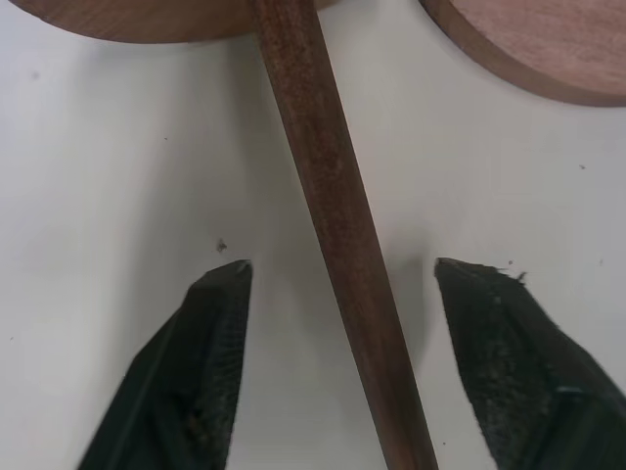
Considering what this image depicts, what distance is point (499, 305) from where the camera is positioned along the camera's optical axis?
7.1 cm

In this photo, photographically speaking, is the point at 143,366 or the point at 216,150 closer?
the point at 143,366

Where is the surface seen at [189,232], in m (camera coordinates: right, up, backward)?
(-0.038, 0.001, -0.120)

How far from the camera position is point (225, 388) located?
74mm

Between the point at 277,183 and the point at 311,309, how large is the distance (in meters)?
0.039

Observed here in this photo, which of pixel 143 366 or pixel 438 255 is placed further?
pixel 438 255

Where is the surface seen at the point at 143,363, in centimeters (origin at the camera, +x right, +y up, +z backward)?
(-2.9, -2.2, -6.6)

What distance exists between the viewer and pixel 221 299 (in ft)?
0.253

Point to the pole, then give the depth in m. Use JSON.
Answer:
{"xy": [337, 224], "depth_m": 0.089}

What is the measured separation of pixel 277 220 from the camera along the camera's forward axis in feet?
0.387

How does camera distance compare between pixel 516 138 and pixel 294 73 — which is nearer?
pixel 294 73

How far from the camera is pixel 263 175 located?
118 mm

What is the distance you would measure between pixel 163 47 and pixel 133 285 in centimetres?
7.4

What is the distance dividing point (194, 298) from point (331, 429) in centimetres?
5.9

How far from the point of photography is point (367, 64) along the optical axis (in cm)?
11.7

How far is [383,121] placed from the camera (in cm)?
11.8

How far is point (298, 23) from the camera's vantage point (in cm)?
8.3

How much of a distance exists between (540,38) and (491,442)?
0.344 ft
